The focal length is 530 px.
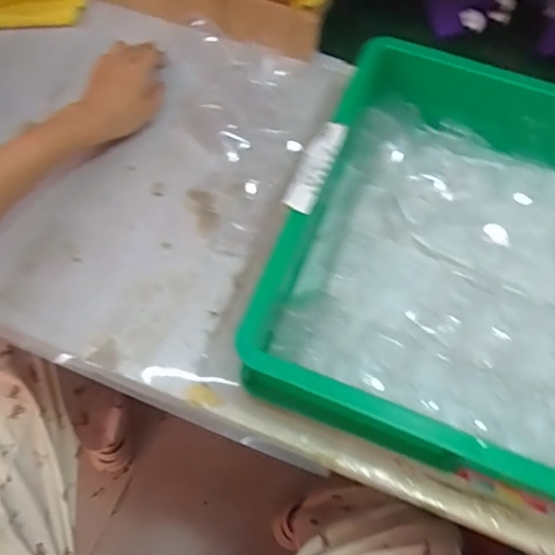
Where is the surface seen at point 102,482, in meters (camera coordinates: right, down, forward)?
(-0.363, 0.423, 1.068)

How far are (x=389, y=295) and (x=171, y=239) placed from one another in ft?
0.670

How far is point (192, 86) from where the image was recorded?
59.7cm

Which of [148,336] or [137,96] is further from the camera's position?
[137,96]

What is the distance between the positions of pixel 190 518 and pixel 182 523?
0.75 inches

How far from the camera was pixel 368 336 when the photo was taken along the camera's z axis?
43.9 centimetres

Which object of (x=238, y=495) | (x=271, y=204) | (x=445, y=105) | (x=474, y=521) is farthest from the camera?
(x=238, y=495)

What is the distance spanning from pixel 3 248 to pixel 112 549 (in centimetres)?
77.8

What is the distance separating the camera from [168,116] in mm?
566

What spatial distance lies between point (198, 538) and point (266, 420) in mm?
745

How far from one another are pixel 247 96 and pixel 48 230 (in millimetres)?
250

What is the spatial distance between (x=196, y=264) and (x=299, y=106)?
0.717ft

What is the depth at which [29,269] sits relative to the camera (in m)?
0.466

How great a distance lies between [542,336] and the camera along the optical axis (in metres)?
0.455

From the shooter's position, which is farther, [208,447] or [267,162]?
[208,447]

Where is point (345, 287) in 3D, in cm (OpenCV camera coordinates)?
(5.7, 1.0, 46.7)

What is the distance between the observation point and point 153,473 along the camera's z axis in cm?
109.4

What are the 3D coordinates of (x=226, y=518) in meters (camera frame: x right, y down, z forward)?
(-0.105, 0.484, 1.050)

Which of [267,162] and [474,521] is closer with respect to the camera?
[474,521]

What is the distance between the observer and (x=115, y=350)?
43.8 centimetres

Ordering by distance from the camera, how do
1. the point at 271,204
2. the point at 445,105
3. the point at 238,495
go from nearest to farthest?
the point at 271,204 < the point at 445,105 < the point at 238,495

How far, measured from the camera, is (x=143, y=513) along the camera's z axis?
105.3 cm

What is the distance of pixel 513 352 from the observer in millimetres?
444
